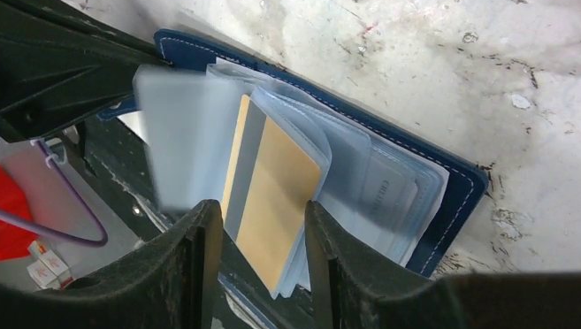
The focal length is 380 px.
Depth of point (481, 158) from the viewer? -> Estimated at 12.7 centimeters.
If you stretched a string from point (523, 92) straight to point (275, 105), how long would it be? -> Around 8.7 centimeters, point to point.
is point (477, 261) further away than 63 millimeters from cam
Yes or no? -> yes
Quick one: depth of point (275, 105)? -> 15.8 centimeters, roughly.
